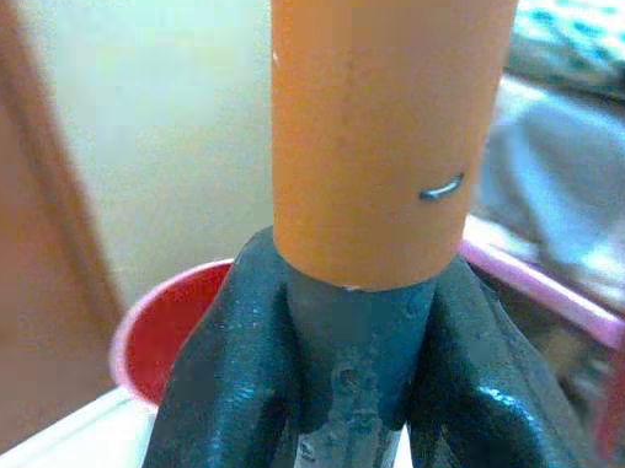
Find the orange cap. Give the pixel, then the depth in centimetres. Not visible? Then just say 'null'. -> [385, 101], 5.2 cm
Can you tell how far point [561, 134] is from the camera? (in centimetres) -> Maybe 59.8 cm.
